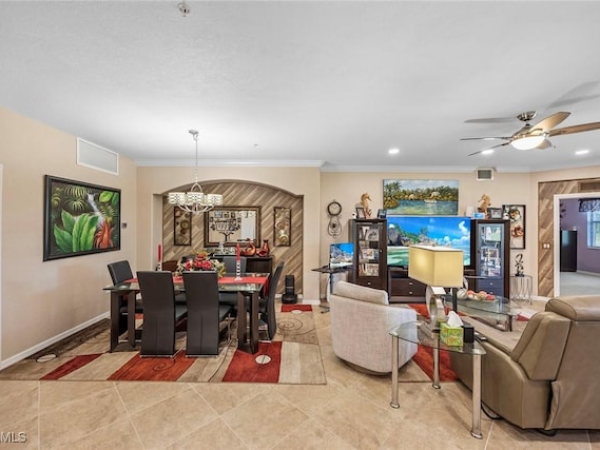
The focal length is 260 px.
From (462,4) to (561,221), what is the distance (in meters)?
10.7

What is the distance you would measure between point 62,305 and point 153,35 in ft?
11.3

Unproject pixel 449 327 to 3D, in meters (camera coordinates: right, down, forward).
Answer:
(1.14, 0.78, 2.06)

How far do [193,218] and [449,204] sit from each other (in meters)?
5.16

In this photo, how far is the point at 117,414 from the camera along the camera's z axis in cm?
202

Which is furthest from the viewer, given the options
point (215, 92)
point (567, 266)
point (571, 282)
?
point (567, 266)

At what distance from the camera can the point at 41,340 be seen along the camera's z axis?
2.98m

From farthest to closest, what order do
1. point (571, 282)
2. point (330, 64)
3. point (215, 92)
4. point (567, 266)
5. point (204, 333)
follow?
point (567, 266) → point (571, 282) → point (204, 333) → point (215, 92) → point (330, 64)

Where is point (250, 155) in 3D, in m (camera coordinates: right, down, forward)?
(-0.83, -1.16, 4.38)

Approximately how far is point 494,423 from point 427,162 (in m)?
4.06

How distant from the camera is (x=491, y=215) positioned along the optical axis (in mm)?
5141

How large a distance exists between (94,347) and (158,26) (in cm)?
348

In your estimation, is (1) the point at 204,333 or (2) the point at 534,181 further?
(2) the point at 534,181

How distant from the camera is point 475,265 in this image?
16.6ft

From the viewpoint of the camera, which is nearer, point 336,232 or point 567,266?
point 336,232

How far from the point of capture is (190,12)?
1416 millimetres

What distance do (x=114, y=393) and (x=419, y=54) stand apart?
360cm

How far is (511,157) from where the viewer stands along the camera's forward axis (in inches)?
184

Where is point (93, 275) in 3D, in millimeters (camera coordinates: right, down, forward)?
(-3017, 737, 3742)

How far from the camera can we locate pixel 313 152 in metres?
4.23

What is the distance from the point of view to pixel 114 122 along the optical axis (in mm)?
2951

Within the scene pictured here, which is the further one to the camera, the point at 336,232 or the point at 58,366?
the point at 336,232

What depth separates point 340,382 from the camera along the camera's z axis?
98.9 inches
